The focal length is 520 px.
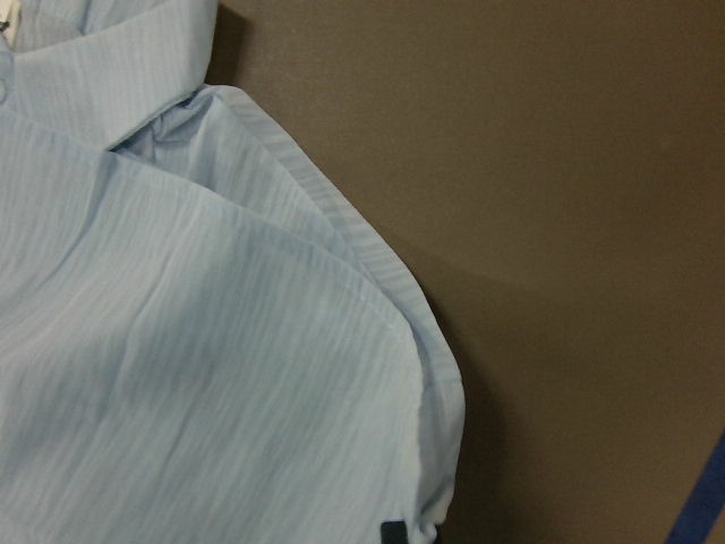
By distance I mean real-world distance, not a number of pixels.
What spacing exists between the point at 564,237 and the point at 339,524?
129mm

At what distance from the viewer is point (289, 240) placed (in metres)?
0.192

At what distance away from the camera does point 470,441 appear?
18.5 centimetres

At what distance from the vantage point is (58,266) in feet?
0.725

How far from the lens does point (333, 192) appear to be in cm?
20.2

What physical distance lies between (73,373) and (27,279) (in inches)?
2.01

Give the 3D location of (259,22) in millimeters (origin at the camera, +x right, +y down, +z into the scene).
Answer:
(-42, -101, 213)

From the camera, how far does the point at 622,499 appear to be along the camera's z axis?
0.567ft

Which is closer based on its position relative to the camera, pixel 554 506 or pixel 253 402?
pixel 554 506

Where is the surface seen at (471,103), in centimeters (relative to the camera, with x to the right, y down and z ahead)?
(3.9, -6.1, 19.2)

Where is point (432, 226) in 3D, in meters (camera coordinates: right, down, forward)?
(0.025, -0.016, 0.193)

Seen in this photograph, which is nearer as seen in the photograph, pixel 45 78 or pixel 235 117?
pixel 235 117

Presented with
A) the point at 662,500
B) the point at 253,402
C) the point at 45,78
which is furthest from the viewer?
the point at 45,78

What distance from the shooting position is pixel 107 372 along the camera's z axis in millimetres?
204

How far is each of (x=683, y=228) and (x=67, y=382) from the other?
232mm

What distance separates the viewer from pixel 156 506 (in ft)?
0.669

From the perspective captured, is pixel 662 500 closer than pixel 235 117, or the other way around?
pixel 662 500

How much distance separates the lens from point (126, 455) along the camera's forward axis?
20.6 centimetres

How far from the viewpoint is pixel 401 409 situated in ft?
0.588

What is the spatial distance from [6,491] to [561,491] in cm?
21.5

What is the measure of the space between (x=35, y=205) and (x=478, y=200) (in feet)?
0.616

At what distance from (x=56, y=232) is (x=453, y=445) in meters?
0.184

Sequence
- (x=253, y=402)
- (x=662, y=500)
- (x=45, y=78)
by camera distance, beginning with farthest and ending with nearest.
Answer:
1. (x=45, y=78)
2. (x=253, y=402)
3. (x=662, y=500)
